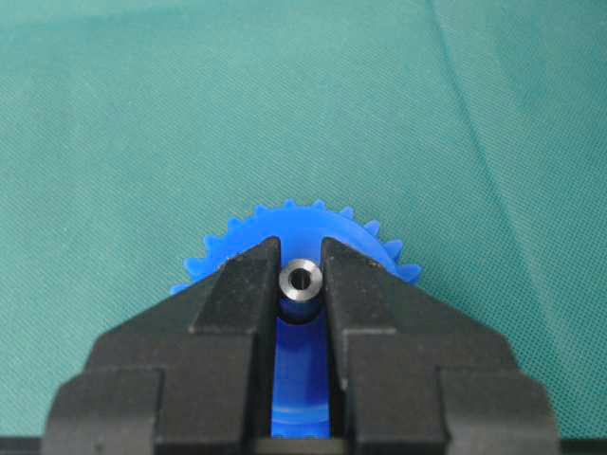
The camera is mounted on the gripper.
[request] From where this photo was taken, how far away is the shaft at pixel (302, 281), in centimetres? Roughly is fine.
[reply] Approximately 14 cm.
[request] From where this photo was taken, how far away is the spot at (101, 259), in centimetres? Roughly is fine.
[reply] Approximately 22 cm.
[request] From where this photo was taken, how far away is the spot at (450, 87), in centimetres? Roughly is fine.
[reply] Approximately 25 cm.
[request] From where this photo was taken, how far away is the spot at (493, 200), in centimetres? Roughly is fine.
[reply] Approximately 23 cm.
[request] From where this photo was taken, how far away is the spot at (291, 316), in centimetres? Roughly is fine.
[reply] Approximately 15 cm.
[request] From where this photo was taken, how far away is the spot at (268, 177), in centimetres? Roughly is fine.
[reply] Approximately 24 cm.
